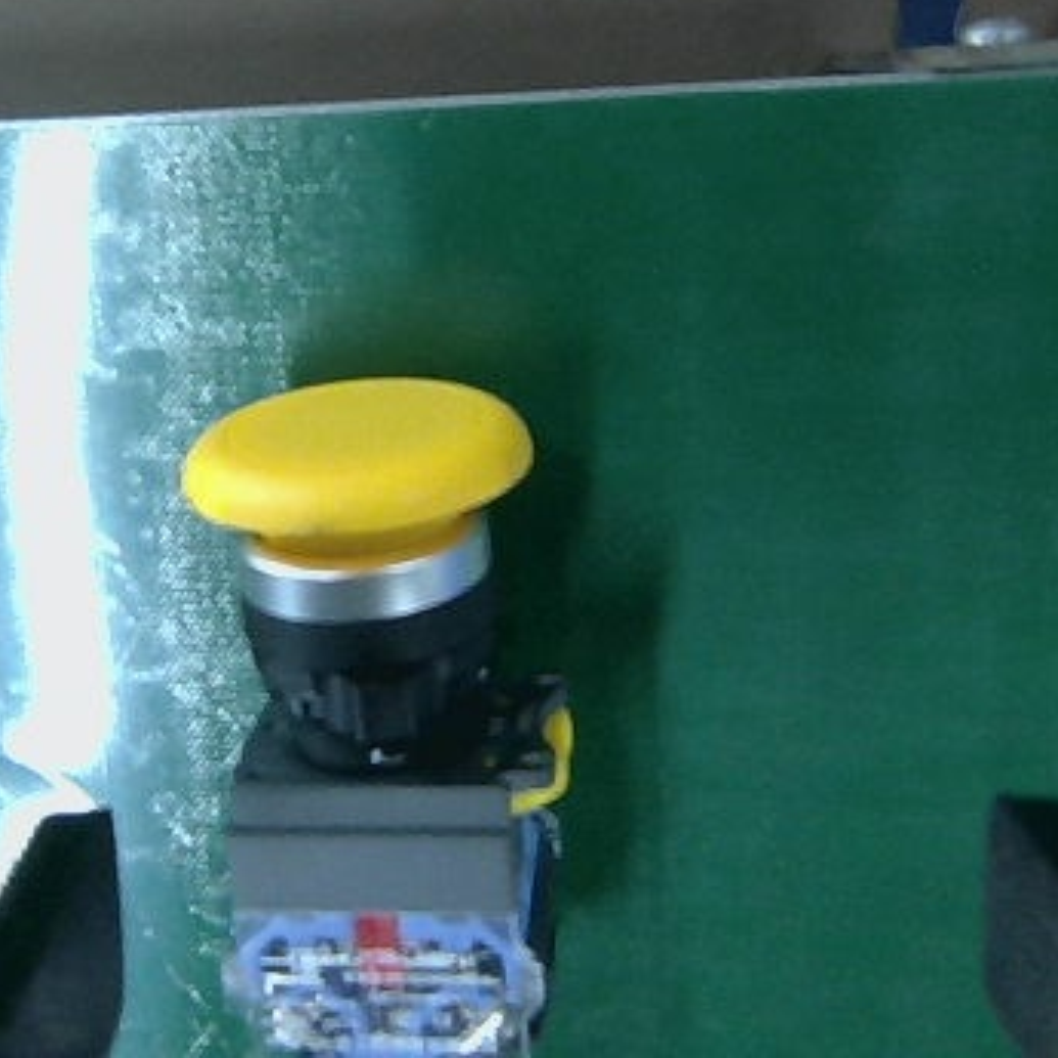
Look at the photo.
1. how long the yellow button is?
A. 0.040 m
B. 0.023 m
A. 0.040 m
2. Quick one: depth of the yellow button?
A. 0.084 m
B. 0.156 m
B. 0.156 m
